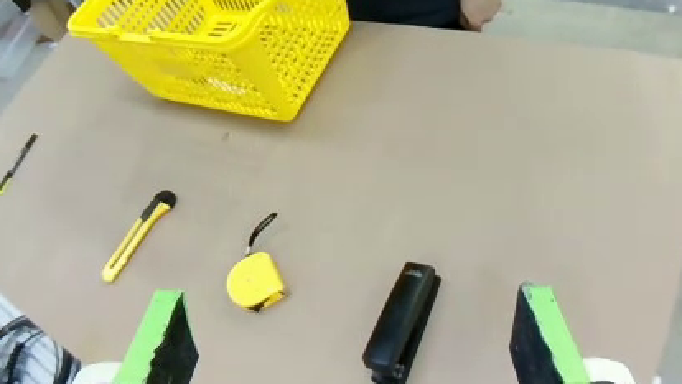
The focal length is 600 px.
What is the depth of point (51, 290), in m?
0.74
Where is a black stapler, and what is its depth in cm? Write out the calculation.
Pixel: (404, 323)
Edges: (380, 316), (423, 332)
Size in the image = sqrt((423 - 380)^2 + (332 - 316)^2) = 46 px
True size ≈ 4.3 cm
Depth = focal length * true size / size in the image = 600 * 4.3 / 46 = 56.1 cm
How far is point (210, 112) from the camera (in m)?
0.85
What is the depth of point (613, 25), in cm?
195.3
